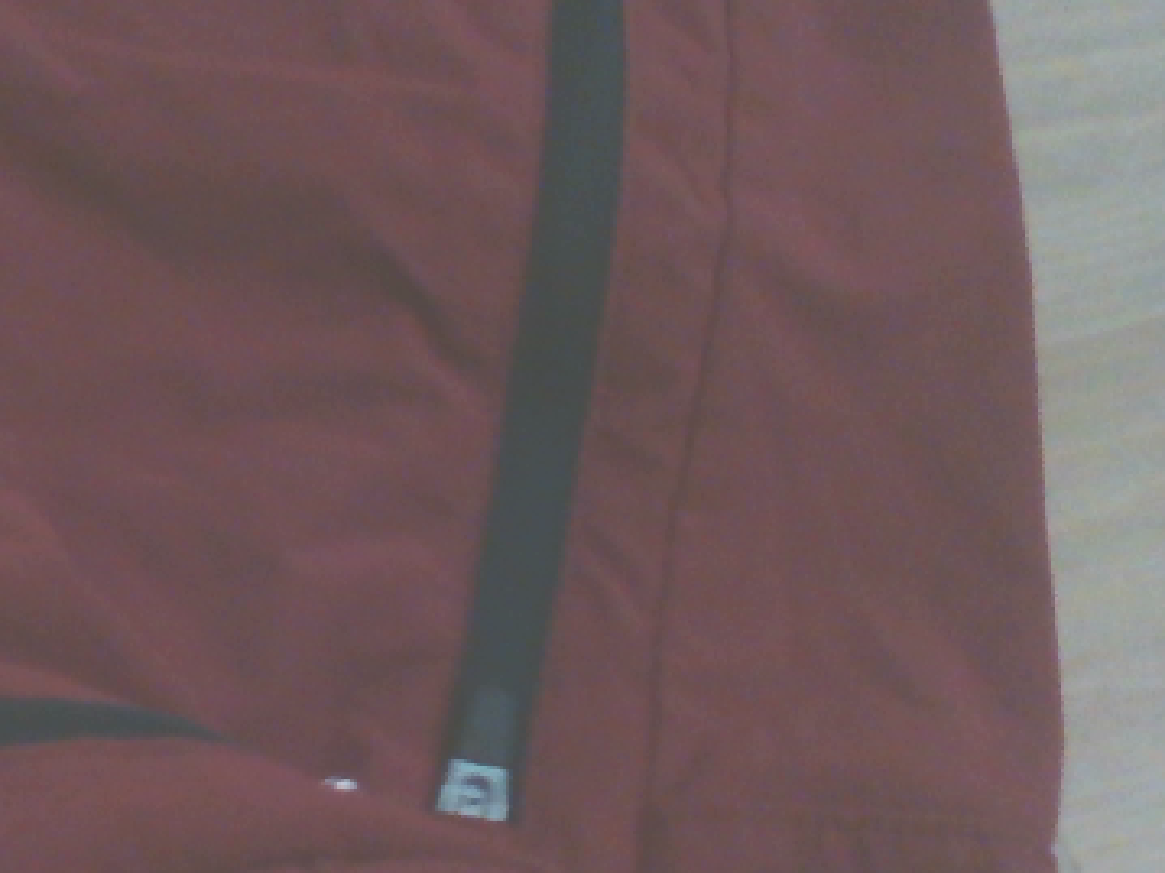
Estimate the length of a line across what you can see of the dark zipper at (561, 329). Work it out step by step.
Physical span ~ 1.0 cm
Opposite edges: (518, 324), (598, 335)
Span in the image = sqrt((598 - 518)**2 + (335 - 324)**2) = 81 px
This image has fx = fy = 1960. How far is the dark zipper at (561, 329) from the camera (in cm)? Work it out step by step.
Distance from the camera = focal length * physical span / span in the image = 1960 * 1.0 / 81 = 24.2 cm
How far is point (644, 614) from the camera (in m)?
0.238
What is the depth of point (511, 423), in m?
0.245
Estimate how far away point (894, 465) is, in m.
0.249
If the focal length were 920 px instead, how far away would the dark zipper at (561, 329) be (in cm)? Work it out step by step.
Distance from the camera = focal length * physical span / span in the image = 920 * 1.0 / 81 = 11.4 cm
